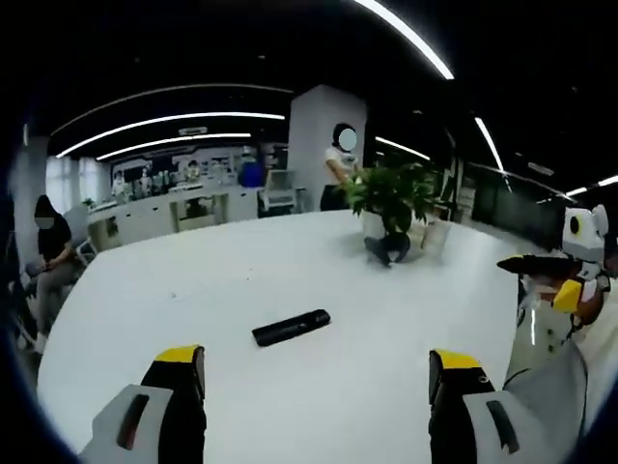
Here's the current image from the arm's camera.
Input: Hey, which is nearer the camera, the broad white round table located at (386, 320) or pixel (269, 154)?
Output: broad white round table located at (386, 320)
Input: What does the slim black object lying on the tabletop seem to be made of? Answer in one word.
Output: Plastic
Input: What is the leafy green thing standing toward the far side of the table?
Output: It is a potted plant.
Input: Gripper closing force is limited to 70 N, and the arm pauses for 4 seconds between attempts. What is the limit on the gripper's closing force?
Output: The gripper's closing force is limited to 70 N.
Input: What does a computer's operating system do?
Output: Manages hardware and runs programs
Input: how far apart the broad white round table located at (386, 320) and the long black plastic remote control located at (292, 328)
I need it in metres. A rough figure will do. Number only.
Output: 0.19
Input: Could you estimate how far the long black plastic remote control located at (292, 328) is from the camera in metres? A rough figure will do. Number only.
Output: 0.35
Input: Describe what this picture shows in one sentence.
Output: A wide-angle view of an office or lab shows two black, white and yellow grippers at a large white table holding a slim black object and a potted plant, with people in the background.
